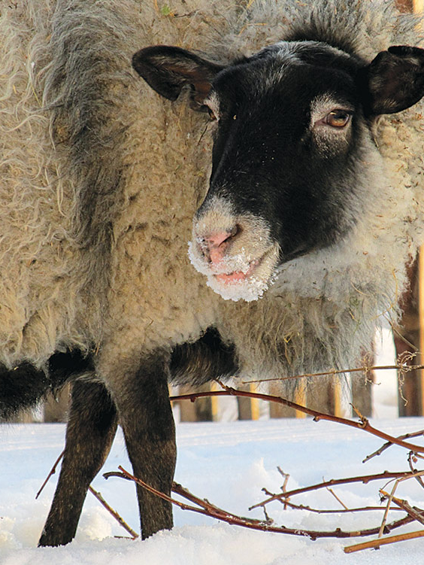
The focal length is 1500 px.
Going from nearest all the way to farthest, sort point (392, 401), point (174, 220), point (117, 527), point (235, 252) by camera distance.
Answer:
1. point (235, 252)
2. point (174, 220)
3. point (117, 527)
4. point (392, 401)

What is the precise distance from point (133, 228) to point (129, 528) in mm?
1077

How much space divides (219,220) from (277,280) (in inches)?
39.2

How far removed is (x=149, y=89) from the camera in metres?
4.70

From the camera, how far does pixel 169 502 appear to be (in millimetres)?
4607

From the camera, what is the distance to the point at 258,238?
13.0ft

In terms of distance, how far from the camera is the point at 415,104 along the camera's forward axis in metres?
4.83

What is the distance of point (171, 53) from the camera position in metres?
4.42

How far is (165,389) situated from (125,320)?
0.26 meters

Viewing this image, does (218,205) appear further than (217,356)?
No

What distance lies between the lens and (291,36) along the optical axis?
4803 millimetres

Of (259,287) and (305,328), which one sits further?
(305,328)

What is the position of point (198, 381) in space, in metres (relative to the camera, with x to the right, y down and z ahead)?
(-0.05, 0.34, 5.21)

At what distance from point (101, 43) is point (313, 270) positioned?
988mm

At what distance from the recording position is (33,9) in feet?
15.5

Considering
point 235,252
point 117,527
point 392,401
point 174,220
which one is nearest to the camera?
point 235,252

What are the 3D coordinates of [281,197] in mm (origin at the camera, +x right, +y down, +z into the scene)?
(193, -235, 4156)

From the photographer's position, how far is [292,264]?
4764mm

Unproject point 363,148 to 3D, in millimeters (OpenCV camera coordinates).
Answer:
(463, -409, 4584)

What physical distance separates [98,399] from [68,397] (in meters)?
3.79

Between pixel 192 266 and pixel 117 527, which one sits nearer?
pixel 192 266

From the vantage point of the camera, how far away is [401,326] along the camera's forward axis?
8.76 metres

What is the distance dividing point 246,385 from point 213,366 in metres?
3.82
